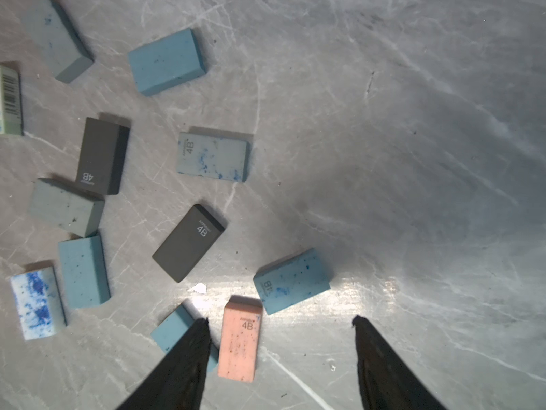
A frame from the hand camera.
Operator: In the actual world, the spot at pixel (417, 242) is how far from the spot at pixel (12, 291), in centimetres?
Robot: 29.5 cm
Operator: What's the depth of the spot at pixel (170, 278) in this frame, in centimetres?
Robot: 16.7 cm
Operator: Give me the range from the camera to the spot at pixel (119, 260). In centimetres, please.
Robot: 17.0 cm
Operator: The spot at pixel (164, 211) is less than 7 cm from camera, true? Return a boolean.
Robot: false
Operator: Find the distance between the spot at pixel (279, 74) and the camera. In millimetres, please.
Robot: 148 mm
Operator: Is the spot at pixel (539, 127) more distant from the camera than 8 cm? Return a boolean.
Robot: true
